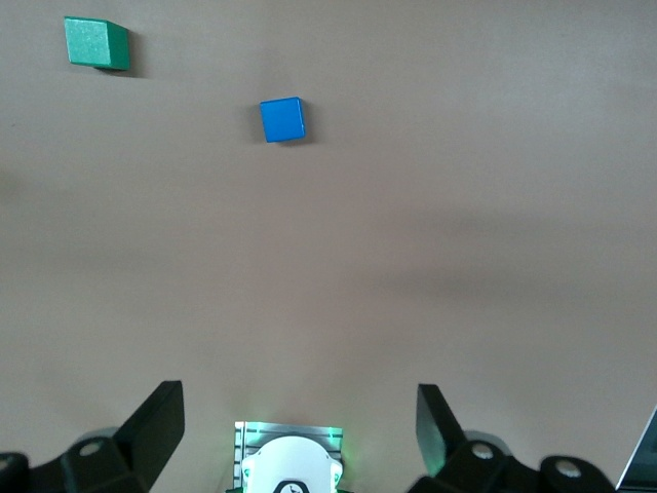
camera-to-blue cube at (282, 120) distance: 498 mm
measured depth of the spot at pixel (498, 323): 663 mm
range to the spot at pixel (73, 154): 545 mm
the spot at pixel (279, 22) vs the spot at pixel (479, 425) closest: the spot at pixel (279, 22)
